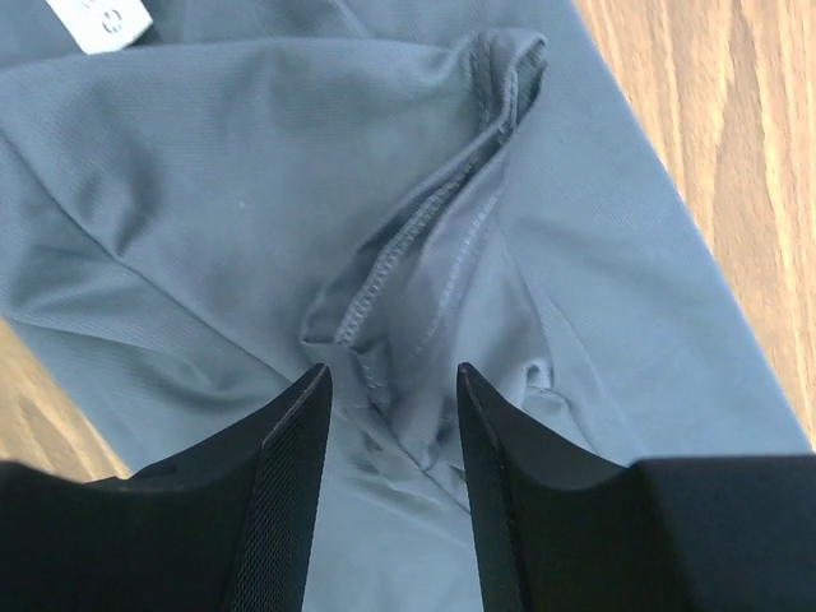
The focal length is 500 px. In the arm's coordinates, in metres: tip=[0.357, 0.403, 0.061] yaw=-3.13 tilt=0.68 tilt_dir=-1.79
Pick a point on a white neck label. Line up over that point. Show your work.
White neck label: pixel (103, 26)
Where the gripper would land: (380, 349)
Error right in the image ≈ -0.079 m
Error up in the image ≈ 0.103 m
Image right, in the arm's axes = (cos(yaw), sin(yaw)) = (cos(-3.13), sin(-3.13)) = (-1.000, -0.012)
Image up, in the arm's axes = (-sin(yaw), cos(yaw)) = (0.012, -1.000)
Move = error right × image right + error up × image up = -0.079 × (-1.000, -0.012) + 0.103 × (0.012, -1.000) = (0.080, -0.102) m
New position = tip + move = (0.357, 0.403) + (0.080, -0.102) = (0.437, 0.301) m
Length of the move = √(0.080² + (-0.102)²) = 0.130 m
Lined up to begin with (within 0.02 m)? 0.130 ≥ 0.02, so no
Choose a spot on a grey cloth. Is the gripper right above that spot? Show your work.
Grey cloth: pixel (392, 191)
Where the gripper would land: (380, 349)
Error right in the image ≈ 0.007 m
Error up in the image ≈ 0.053 m
Image right, in the arm's axes = (cos(yaw), sin(yaw)) = (cos(-3.13), sin(-3.13)) = (-1.000, -0.012)
Image up, in the arm's axes = (-sin(yaw), cos(yaw)) = (0.012, -1.000)
Move = error right × image right + error up × image up = 0.007 × (-1.000, -0.012) + 0.053 × (0.012, -1.000) = (-0.006, -0.053) m
New position = tip + move = (0.357, 0.403) + (-0.006, -0.053) = (0.351, 0.350) m
Length of the move = √((-0.006)² + (-0.053)²) = 0.053 m
Lined up (within 0.02 m)? 0.053 ≥ 0.02, so no
